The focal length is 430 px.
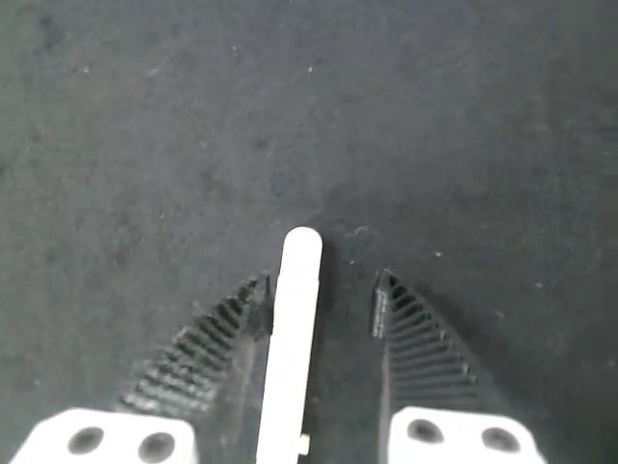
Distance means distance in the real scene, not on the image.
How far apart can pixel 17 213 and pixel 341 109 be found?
116 millimetres

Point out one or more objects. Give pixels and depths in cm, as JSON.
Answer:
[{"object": "white pen", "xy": [294, 330], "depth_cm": 13.6}]

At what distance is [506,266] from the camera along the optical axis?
13.1 centimetres

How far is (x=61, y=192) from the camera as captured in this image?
0.488ft

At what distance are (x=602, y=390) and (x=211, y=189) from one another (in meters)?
0.132

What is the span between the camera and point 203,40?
144 millimetres

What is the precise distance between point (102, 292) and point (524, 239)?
0.444 feet

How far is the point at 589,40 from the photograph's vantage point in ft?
0.428

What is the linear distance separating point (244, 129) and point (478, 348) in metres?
0.100

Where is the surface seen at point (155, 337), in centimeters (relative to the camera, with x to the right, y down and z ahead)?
(-5.3, 3.5, 14.3)

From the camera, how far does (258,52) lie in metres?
0.142

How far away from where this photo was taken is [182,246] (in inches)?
5.62

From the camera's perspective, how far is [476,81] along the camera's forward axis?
0.133m

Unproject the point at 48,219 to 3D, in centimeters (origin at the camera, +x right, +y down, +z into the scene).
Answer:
(-9.2, -0.4, 14.9)

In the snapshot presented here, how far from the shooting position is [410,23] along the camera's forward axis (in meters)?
0.136
